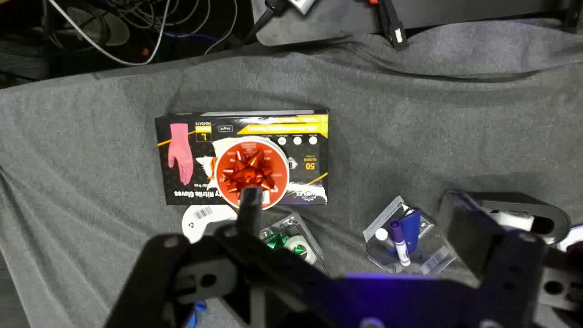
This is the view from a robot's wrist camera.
Which has more distance from the camera: the surface at [370, 126] or the spool seen at [277, 156]? Answer: surface at [370, 126]
From this vantage point, how far off is the red bow seen at [248, 172], in inches? No need to be exact. Answer: 17
What's the camera's distance to the surface at [77, 194], in inches? No need to be exact. Answer: 22
How far apart, point to point, are the spool seen at [277, 156] and the surface at [549, 20], in inches? No need to be exact. Answer: 15
